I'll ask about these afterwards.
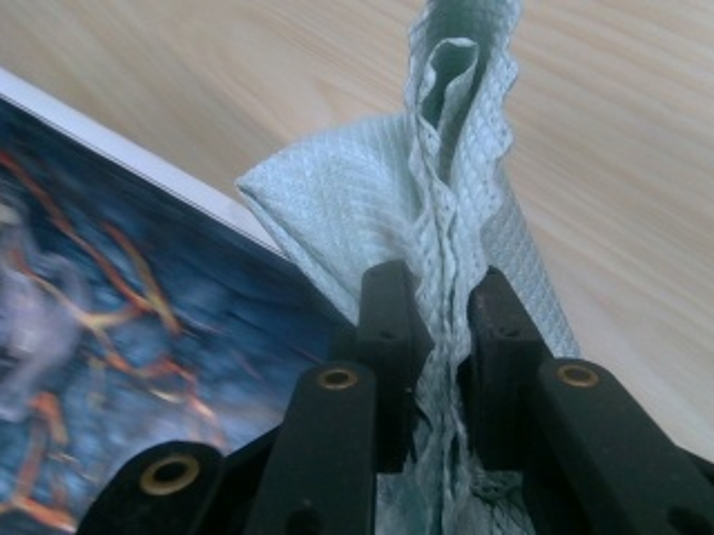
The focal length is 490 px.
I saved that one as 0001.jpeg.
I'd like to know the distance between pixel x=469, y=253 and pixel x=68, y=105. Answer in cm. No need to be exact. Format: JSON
{"estimate_cm": 24}
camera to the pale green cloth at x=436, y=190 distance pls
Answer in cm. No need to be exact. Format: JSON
{"estimate_cm": 9}
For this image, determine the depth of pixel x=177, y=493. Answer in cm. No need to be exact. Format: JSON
{"estimate_cm": 5}
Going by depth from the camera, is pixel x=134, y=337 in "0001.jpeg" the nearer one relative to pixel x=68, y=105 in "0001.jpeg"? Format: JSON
{"estimate": true}
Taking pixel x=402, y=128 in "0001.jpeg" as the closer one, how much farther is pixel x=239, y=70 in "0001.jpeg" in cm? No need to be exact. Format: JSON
{"estimate_cm": 11}
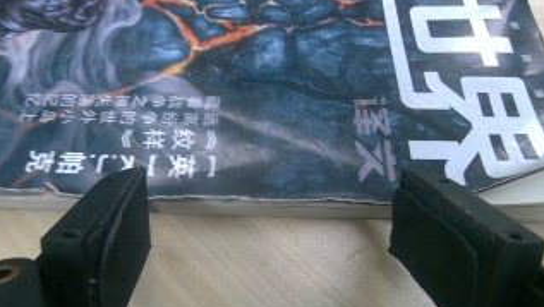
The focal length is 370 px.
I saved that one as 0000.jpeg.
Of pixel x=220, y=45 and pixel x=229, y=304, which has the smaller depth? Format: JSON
{"estimate": "pixel x=229, y=304"}
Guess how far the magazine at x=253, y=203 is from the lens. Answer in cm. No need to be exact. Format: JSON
{"estimate_cm": 11}
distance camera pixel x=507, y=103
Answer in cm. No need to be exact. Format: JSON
{"estimate_cm": 13}
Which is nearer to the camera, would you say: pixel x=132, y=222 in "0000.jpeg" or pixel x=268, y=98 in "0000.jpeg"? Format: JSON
{"estimate": "pixel x=132, y=222 in \"0000.jpeg\""}
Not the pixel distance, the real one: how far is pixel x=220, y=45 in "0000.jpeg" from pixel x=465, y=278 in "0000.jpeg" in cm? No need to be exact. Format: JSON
{"estimate_cm": 10}
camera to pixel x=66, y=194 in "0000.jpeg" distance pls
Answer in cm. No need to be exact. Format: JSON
{"estimate_cm": 11}
